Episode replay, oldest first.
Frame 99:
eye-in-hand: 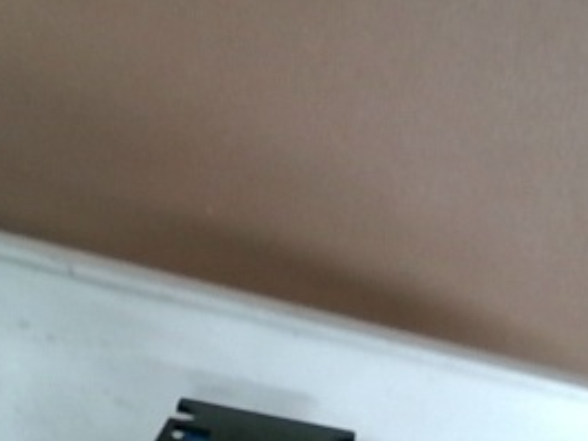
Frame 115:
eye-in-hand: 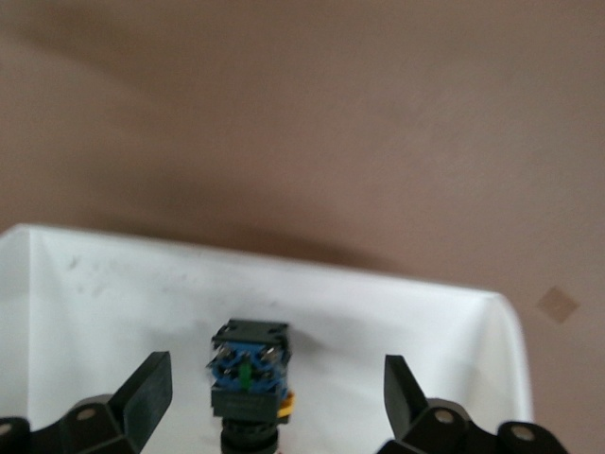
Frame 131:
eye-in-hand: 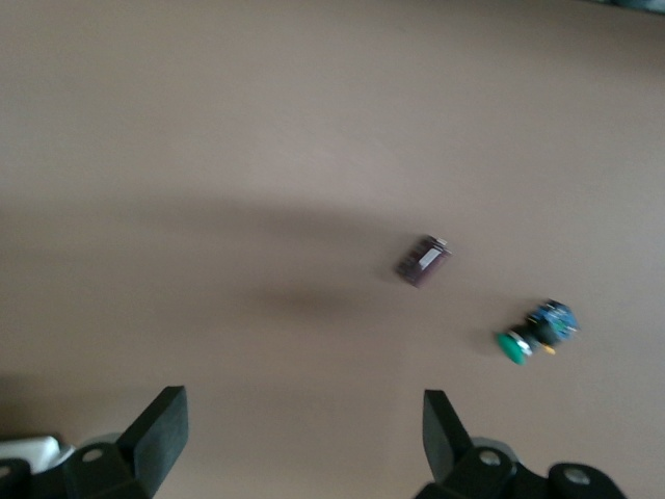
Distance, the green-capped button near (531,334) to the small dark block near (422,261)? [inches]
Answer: Approx. 5.9 inches.
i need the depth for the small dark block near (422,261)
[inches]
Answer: Approx. 16.5 inches.
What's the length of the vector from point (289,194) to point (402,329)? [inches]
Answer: Approx. 7.6 inches.
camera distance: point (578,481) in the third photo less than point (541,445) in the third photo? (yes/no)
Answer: Yes.
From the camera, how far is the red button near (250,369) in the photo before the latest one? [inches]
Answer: Approx. 7.0 inches.
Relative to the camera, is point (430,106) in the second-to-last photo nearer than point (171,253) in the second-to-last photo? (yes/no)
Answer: No.
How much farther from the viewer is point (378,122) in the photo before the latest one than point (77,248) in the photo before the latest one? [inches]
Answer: Approx. 4.3 inches.
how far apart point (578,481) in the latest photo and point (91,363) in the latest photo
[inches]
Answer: Approx. 19.2 inches.
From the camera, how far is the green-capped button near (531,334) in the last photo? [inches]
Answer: Approx. 17.2 inches.
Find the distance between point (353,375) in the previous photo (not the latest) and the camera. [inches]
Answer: Approx. 8.3 inches.
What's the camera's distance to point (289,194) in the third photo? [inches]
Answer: Approx. 16.6 inches.
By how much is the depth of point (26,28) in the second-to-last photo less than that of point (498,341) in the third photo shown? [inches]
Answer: 5.3 inches.
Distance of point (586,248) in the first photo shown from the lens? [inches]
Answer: Approx. 11.9 inches.
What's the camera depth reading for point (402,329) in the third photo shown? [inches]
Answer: Approx. 17.8 inches.
